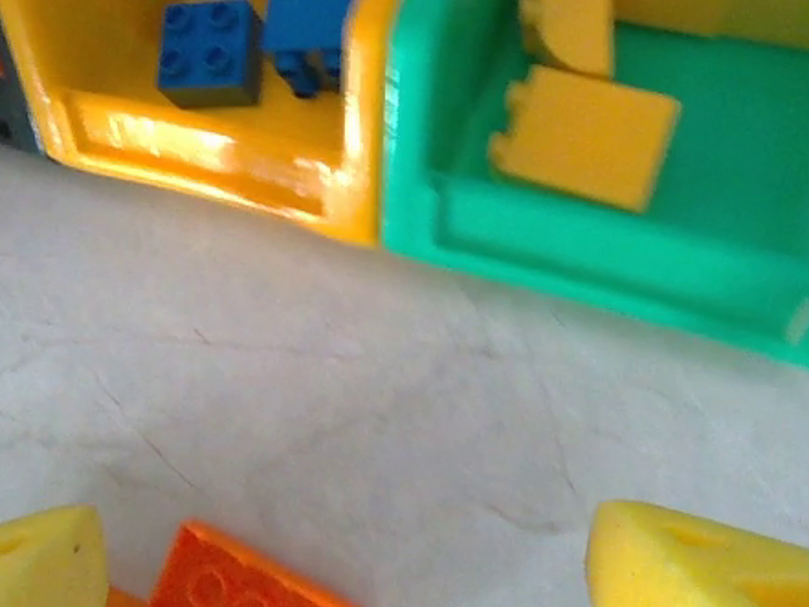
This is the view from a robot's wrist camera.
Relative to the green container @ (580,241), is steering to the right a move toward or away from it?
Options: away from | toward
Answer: toward
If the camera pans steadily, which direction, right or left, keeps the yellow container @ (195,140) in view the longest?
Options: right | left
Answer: left
